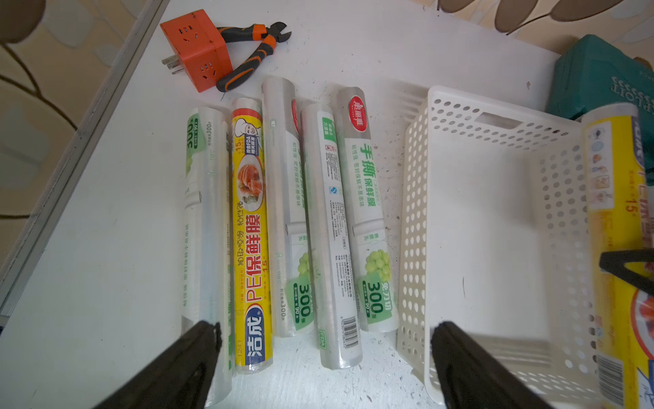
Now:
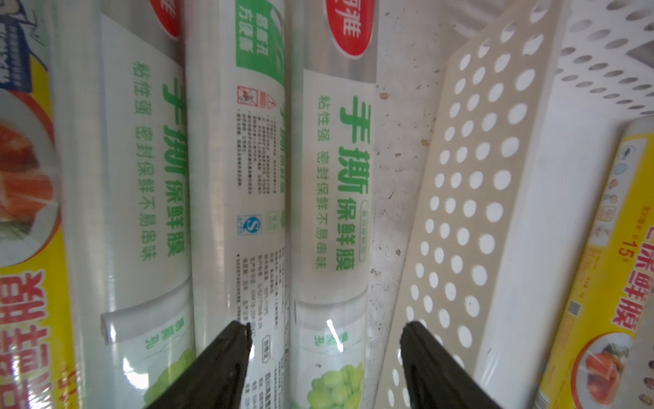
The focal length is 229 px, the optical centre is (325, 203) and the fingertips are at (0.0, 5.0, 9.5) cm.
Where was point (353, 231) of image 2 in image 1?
[372, 191]
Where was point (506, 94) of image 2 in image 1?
[422, 137]
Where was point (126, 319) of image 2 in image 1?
[292, 226]
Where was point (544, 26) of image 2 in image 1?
[427, 113]
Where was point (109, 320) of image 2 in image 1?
[287, 225]
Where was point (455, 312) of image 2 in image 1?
[420, 230]
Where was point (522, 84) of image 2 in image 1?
[425, 133]
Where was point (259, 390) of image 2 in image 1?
[343, 260]
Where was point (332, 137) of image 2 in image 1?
[358, 157]
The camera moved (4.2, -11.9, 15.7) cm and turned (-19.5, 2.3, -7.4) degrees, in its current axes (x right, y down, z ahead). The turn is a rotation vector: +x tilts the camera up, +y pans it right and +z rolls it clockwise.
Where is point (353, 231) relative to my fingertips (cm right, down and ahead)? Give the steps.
Match in image 1: (372, 191)
Lens distortion: small
With the camera's turn undone = (372, 191) rotated by (19.5, -2.3, 7.4) degrees = (372, 115)
Parallax in y = 115 − 231 = -116 px
Pixels from centre = 115 − 203 = -88 px
Depth = (focal length × move down − pixels from centre × move ahead) ÷ parallax = (229 × (-11.9) − (-88) × 15.7) ÷ (-116) = (-2725.1 − (-1381.6)) ÷ (-116) = -1343.5 ÷ (-116) = 11.6 cm
Right of the camera = (x − centre x) × depth ÷ focal length = (353 − 325) × 11.6 ÷ 229 = 1.4 cm
Down from the camera = (y − centre y) × depth ÷ focal length = (231 − 203) × 11.6 ÷ 229 = 1.4 cm
From the fingertips = (right, down, depth) − fingertips = (1.4, 1.4, 11.6) − (0.0, 5.0, 9.5) = (1.4, -3.6, 2.1) cm
Would the fingertips close on that exact spot? no
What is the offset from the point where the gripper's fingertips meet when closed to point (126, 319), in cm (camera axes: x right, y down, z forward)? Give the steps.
Match in image 1: (292, 226)
Lens distortion: small
With the camera's turn undone = (292, 226) rotated by (19.5, -2.3, 7.4) degrees = (284, 142)
Parallax in y = 142 − 319 = -177 px
Pixels from centre = 142 − 203 = -61 px
Depth = (focal length × move down − pixels from centre × move ahead) ÷ parallax = (229 × (-11.9) − (-61) × 15.7) ÷ (-177) = (-2725.1 − (-957.7)) ÷ (-177) = -1767.4 ÷ (-177) = 10.0 cm
Right of the camera ≈ -8.7 cm
Down from the camera ≈ 4.8 cm
From the fingertips = (right, down, depth) − fingertips = (-8.7, 4.8, 10.0) − (0.0, 5.0, 9.5) = (-8.7, -0.2, 0.5) cm
Would the fingertips close on that exact spot? no
